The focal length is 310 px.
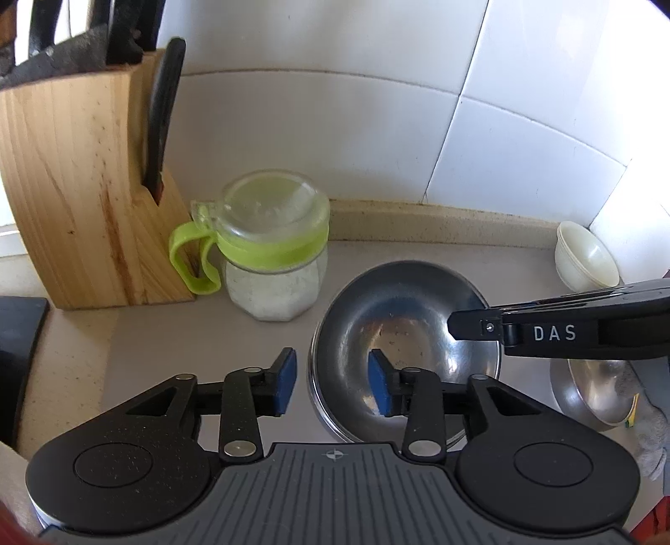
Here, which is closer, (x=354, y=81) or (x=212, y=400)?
(x=212, y=400)

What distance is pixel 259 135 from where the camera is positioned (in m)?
0.234

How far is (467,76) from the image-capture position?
0.670ft

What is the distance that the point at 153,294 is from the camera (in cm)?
23.3

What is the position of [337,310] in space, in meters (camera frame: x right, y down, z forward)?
(0.001, 0.013, 0.154)

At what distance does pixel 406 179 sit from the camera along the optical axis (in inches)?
11.39

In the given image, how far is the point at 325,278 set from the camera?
0.288 metres

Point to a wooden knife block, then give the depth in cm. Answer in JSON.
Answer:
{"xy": [84, 201], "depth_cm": 14.8}

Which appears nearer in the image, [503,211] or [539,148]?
[539,148]

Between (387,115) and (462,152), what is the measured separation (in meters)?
0.088

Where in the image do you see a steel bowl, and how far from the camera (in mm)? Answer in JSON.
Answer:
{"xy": [402, 330], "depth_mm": 165}

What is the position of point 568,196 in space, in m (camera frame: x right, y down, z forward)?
(0.314, -0.118, 0.320)

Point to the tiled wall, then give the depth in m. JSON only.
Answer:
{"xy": [377, 125], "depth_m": 0.240}

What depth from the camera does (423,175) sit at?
0.943ft

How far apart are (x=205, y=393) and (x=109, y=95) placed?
0.490 ft

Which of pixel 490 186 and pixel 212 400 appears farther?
pixel 490 186

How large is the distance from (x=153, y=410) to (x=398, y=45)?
0.262m

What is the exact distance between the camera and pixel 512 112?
0.231m

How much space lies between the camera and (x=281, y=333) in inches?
9.74

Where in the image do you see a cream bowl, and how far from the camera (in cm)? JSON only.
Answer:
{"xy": [584, 256], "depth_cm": 34.0}

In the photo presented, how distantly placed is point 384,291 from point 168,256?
0.158 metres
